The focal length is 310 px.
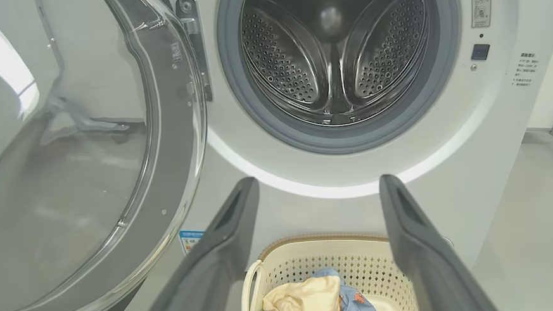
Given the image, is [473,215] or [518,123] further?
[473,215]

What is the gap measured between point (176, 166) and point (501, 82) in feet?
1.439

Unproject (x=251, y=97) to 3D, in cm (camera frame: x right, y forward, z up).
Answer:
(-3.5, 47.1, 8.5)

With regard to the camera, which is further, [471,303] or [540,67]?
[540,67]

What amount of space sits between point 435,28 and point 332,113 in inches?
7.71

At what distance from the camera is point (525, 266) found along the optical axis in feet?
2.009

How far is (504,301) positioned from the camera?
54.7 cm

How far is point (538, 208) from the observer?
2.512ft

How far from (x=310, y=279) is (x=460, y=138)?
12.93 inches

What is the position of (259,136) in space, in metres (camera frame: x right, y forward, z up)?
(-0.026, 0.508, 0.030)

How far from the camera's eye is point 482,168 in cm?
46.3

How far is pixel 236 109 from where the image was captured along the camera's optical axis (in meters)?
0.490

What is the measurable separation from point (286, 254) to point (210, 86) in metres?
0.313

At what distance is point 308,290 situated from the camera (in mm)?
475

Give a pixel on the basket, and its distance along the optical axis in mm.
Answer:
(350,263), 564 mm

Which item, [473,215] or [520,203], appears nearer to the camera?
[473,215]

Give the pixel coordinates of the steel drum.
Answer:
(334, 28)

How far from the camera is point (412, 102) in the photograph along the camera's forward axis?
45.1 cm

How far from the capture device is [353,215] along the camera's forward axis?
21.10 inches
